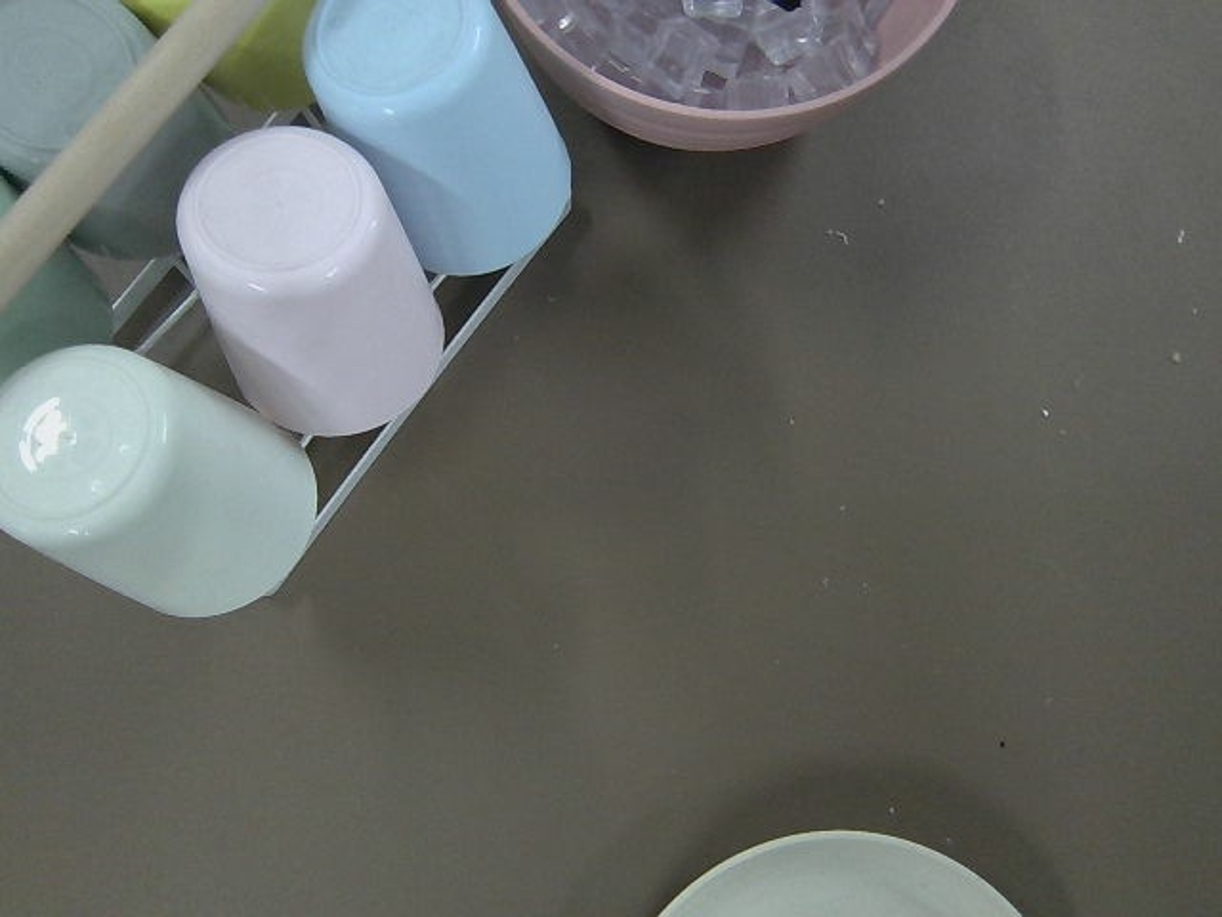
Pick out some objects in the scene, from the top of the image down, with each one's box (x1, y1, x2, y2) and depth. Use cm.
1. light blue cup: [304, 0, 571, 275]; 27.4 cm
2. pink bowl: [496, 0, 957, 151]; 35.0 cm
3. wooden stick: [0, 0, 267, 313]; 23.1 cm
4. pale mint cup: [0, 0, 231, 258]; 25.0 cm
5. white wire rack: [113, 109, 535, 544]; 40.2 cm
6. pale pink cup: [178, 128, 443, 436]; 25.0 cm
7. light blue cup: [0, 180, 113, 382]; 29.0 cm
8. pale mint cup: [0, 346, 317, 617]; 23.2 cm

